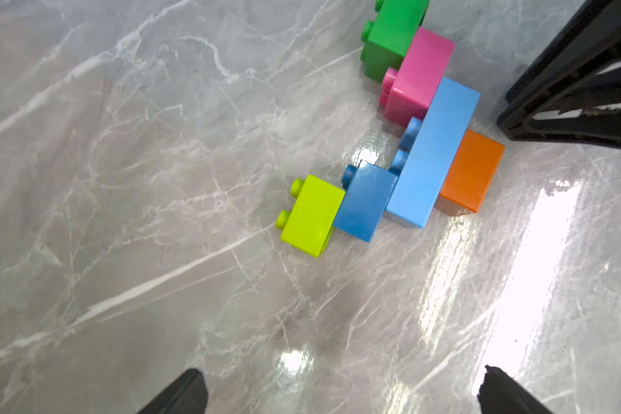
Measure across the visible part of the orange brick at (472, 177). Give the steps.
Actual span ~ 1.9 cm
Edges: (450, 168), (489, 185)
Span in the image = sqrt((489 - 450)**2 + (185 - 168)**2) = 43 px
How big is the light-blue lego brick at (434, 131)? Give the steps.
Actual span ~ 6.5 cm
Edges: (397, 220), (456, 82)
Span in the image = sqrt((456 - 397)**2 + (220 - 82)**2) = 150 px
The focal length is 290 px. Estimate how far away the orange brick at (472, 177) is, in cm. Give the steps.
Distance from the camera = focal length * actual span / span in the image = 290 * 1.9 / 43 = 12.8 cm
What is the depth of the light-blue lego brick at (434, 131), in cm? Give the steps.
Distance from the camera = focal length * actual span / span in the image = 290 * 6.5 / 150 = 12.6 cm
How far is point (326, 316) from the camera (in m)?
0.16
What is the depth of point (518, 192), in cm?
16.1
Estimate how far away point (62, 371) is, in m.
0.17
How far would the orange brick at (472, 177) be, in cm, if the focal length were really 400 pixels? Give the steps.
Distance from the camera = focal length * actual span / span in the image = 400 * 1.9 / 43 = 17.7 cm
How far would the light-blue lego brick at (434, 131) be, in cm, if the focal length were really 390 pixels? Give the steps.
Distance from the camera = focal length * actual span / span in the image = 390 * 6.5 / 150 = 16.9 cm
